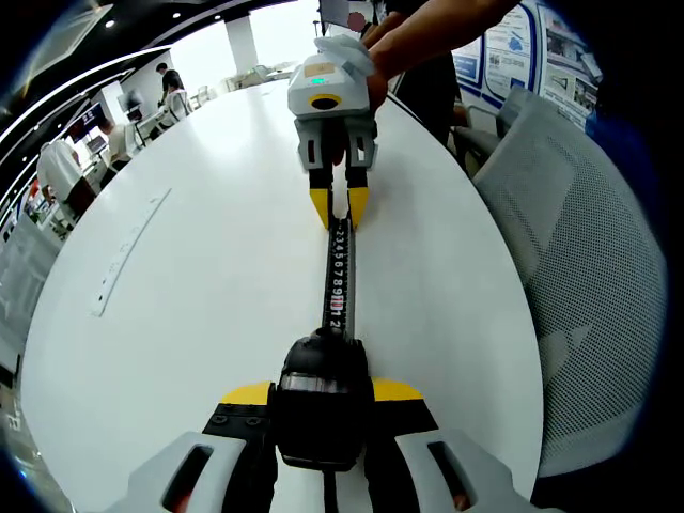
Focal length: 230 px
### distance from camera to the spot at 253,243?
26.2 cm

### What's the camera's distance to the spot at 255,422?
6.8 cm

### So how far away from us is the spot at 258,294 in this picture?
22.1 cm

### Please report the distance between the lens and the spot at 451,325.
18.5 cm

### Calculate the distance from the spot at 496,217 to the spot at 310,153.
29.0 cm

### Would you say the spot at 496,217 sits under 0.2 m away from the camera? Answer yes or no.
no

